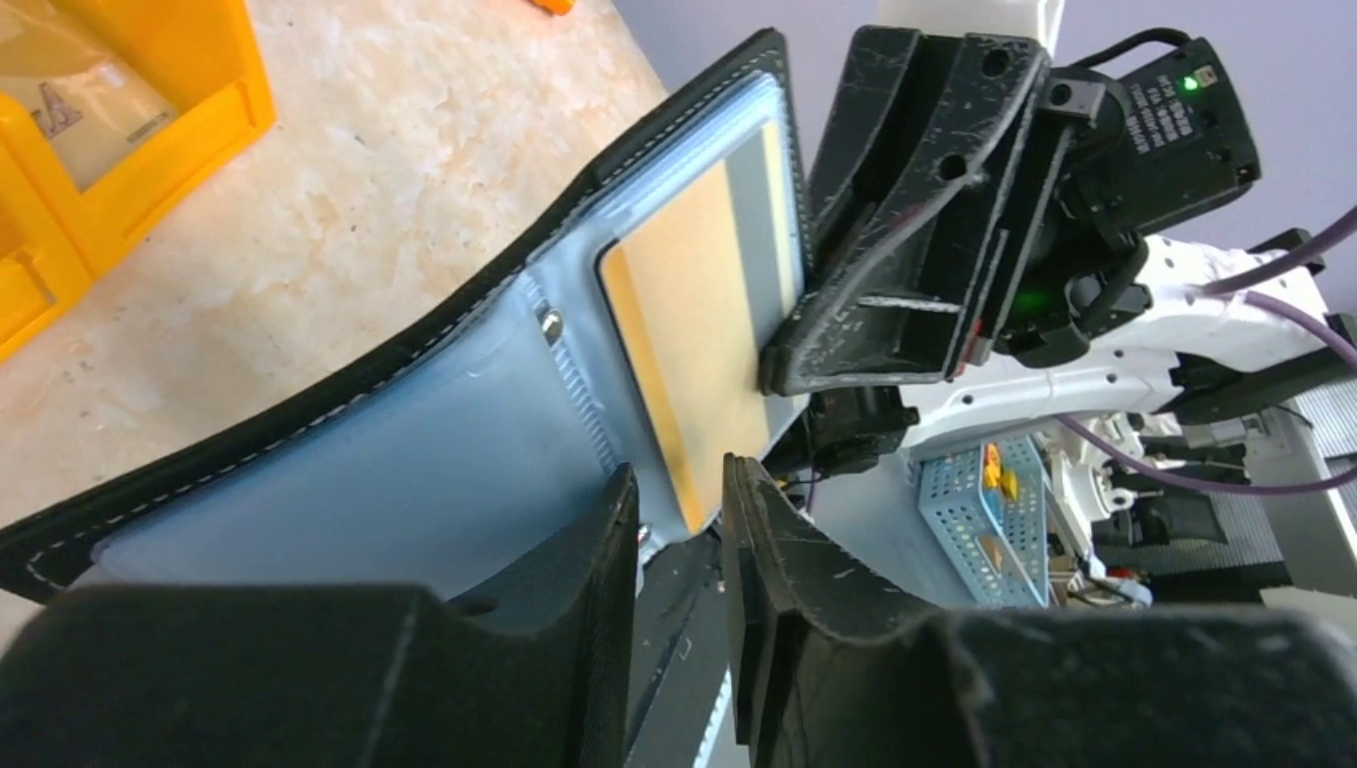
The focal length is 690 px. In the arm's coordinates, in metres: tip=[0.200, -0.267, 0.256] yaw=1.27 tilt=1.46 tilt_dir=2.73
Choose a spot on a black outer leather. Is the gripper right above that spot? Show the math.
Black outer leather: pixel (48, 543)
Spot straight below the gripper: (268, 628)
Offset right in the picture ≈ -0.094 m
Offset up in the picture ≈ -0.034 m (measured parallel to the ground, though from here the point appears above the landing spot)
Picture right, in the arm's axes = (cos(yaw), sin(yaw)) = (cos(1.27), sin(1.27)) = (0.296, 0.955)
Picture up, in the arm's axes = (-sin(yaw), cos(yaw)) = (-0.955, 0.296)
Move = offset right * picture right + offset up * picture up = -0.094 * (0.296, 0.955) + (-0.034) * (-0.955, 0.296) = (0.005, -0.100) m
New position = tip + move = (0.200, -0.267) + (0.005, -0.100) = (0.205, -0.367) m
Length of the move = sqrt(0.005^2 + (-0.100)^2) = 0.100 m
Lined up (within 0.02 m)? 0.100 >= 0.02, so no
